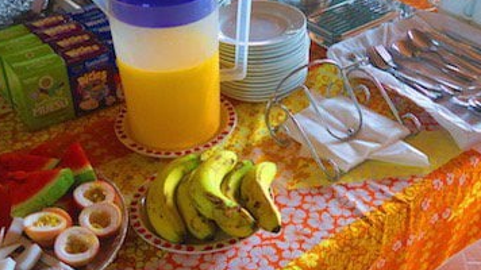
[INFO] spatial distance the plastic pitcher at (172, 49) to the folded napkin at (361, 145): 29.8 cm
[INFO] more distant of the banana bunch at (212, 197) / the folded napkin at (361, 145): the folded napkin
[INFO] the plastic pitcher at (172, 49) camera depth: 110.9 cm
